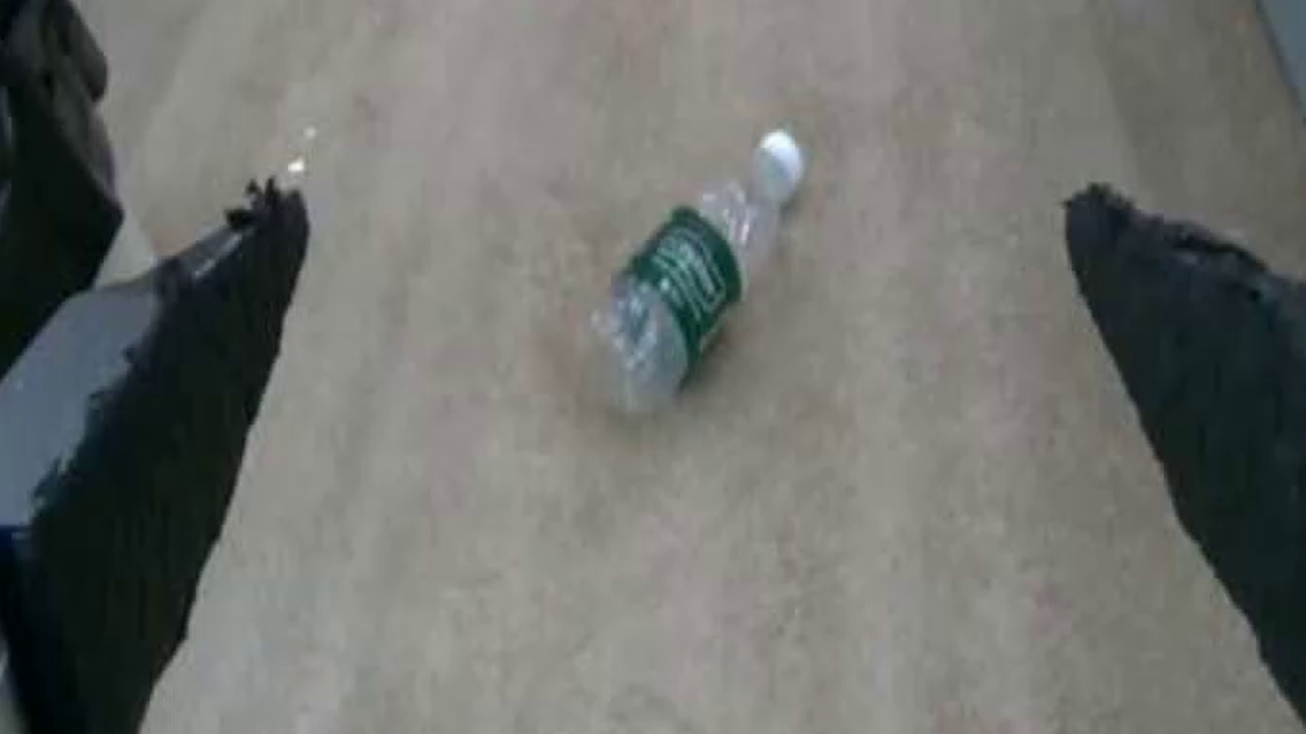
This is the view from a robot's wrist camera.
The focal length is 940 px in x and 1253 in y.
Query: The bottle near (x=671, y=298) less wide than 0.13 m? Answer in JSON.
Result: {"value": true}
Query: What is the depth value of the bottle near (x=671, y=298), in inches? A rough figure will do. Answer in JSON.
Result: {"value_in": 21}
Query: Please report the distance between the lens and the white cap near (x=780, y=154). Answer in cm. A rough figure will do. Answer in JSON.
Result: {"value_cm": 61}
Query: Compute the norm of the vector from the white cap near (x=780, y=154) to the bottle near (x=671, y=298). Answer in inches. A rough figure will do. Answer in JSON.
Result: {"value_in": 5}
